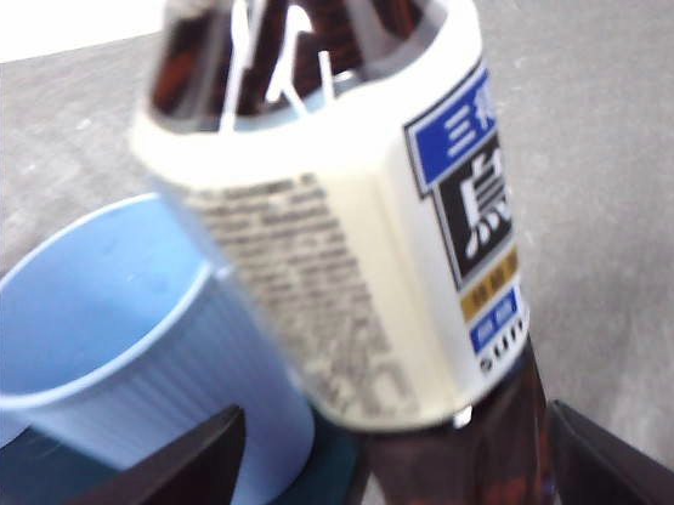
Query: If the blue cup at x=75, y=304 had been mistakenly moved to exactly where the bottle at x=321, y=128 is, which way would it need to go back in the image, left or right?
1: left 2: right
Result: 1: left
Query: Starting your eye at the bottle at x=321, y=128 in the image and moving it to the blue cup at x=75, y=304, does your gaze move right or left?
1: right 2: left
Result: 2: left
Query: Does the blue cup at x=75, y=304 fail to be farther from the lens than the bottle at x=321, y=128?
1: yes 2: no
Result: 2: no
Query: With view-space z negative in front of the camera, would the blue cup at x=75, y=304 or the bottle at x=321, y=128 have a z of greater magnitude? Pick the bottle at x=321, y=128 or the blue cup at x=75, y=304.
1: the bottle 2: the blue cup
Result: 2: the blue cup
